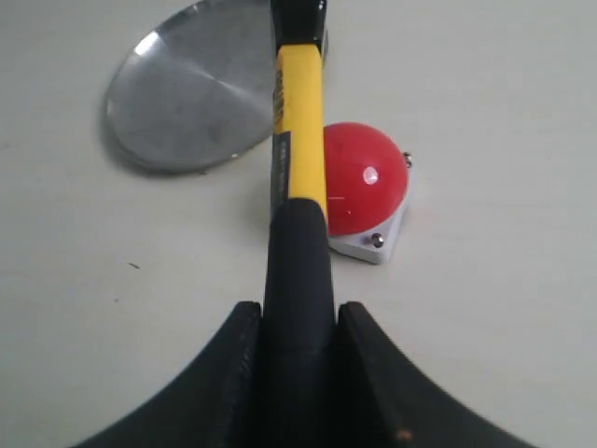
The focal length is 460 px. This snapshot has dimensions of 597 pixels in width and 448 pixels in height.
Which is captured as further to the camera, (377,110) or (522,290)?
(377,110)

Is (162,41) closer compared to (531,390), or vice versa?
(531,390)

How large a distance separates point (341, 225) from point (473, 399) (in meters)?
0.135

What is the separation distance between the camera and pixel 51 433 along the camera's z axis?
1.161 ft

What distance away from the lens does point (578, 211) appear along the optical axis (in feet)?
1.074

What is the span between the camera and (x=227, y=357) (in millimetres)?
82

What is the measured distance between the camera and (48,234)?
0.469 m

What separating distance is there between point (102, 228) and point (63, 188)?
0.087 metres

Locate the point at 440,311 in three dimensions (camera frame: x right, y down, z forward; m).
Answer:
(0.099, 0.073, 0.318)

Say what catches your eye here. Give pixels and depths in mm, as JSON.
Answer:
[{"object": "red button", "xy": [364, 178], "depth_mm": 313}]

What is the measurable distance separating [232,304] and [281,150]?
0.256m

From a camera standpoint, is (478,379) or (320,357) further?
(478,379)

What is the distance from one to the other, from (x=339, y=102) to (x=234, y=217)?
15.3 centimetres

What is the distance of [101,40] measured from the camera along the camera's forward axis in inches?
24.82

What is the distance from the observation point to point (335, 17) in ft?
1.707

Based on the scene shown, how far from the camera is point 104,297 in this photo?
408mm

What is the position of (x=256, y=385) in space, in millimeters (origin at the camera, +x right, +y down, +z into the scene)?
(-7, 30, 78)

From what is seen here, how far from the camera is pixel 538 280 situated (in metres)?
0.311
